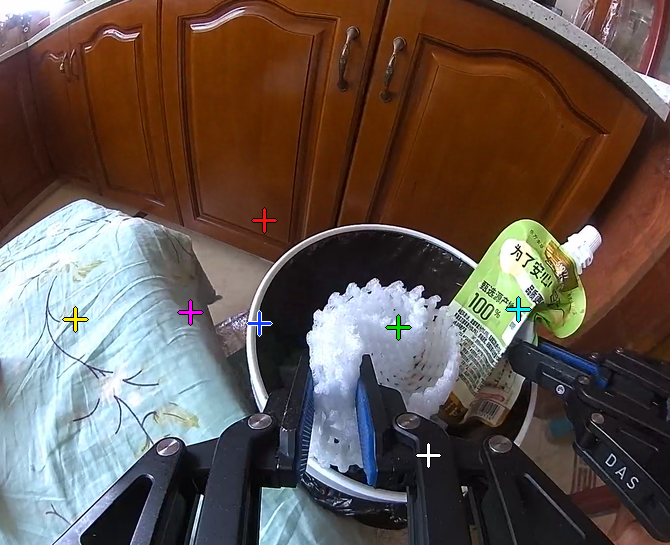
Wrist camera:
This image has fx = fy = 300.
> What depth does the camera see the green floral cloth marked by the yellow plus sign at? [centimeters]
16.8cm
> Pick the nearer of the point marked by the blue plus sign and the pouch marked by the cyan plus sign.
the pouch marked by the cyan plus sign
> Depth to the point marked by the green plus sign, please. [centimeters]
11.0cm
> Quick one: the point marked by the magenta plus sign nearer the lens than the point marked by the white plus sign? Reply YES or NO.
NO
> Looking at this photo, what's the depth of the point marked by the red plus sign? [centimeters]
71.3cm
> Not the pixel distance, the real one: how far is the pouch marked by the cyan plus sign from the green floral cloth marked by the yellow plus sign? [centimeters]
29.8cm
